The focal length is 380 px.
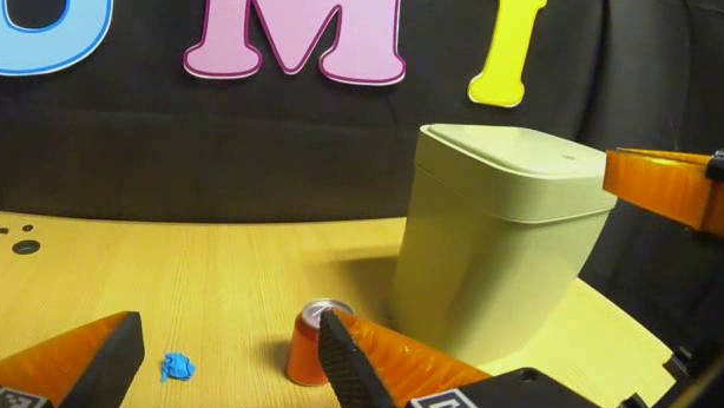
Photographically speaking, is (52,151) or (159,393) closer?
(159,393)

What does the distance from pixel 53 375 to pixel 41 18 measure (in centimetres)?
55.9

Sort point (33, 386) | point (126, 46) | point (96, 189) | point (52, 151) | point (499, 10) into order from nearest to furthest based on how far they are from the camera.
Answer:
1. point (33, 386)
2. point (126, 46)
3. point (52, 151)
4. point (96, 189)
5. point (499, 10)

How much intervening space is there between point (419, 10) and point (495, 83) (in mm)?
225

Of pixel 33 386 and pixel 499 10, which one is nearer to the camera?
pixel 33 386

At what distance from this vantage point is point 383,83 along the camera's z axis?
0.599 metres

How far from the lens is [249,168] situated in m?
0.621

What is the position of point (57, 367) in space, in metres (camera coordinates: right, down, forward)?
(-0.086, 0.065, 0.080)

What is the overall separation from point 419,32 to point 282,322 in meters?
0.549

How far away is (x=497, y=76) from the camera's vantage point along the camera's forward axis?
2.198 feet

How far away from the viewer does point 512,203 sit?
0.301m

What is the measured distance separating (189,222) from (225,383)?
41.8cm

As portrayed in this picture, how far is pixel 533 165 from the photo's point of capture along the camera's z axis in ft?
0.963

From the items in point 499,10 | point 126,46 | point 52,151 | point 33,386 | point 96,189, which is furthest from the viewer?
point 499,10

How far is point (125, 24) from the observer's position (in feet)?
1.304

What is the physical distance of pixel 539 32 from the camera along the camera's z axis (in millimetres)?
663

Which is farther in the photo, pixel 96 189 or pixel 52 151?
pixel 96 189

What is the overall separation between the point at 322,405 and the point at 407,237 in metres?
0.255

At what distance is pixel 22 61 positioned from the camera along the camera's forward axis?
1.122 feet

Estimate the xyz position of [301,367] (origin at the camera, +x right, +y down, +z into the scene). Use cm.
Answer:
(-5.0, 20.0, 37.1)

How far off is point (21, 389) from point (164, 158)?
565 millimetres

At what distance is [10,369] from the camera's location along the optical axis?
0.068 meters

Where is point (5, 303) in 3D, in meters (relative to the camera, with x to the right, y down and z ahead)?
(-0.459, 0.187, 0.331)
